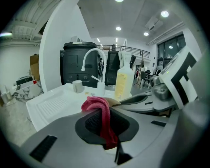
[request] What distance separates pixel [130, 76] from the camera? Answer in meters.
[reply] 0.284 meters.
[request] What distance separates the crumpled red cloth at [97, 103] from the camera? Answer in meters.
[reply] 0.100 meters.
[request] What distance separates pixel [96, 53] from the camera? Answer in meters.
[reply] 0.687 meters.
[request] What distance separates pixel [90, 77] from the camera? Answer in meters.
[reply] 0.721 meters.
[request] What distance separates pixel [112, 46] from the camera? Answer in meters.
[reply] 4.649 meters.
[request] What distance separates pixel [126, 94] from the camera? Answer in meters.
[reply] 0.321 meters.
